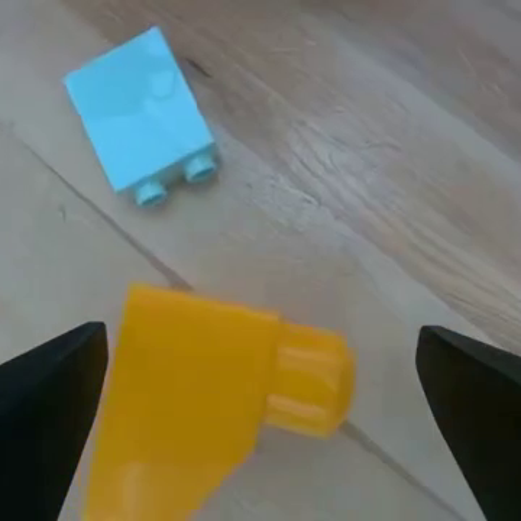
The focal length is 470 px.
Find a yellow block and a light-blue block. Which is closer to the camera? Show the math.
Yellow block: pixel (222, 369), depth ≈ 11.0 cm
Light-blue block: pixel (130, 96), depth ≈ 13.3 cm
Comparison: 11.0 < 13.3
Closer: yellow block
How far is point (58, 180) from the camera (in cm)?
15.1
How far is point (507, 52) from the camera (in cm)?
13.4
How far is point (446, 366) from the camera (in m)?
0.095
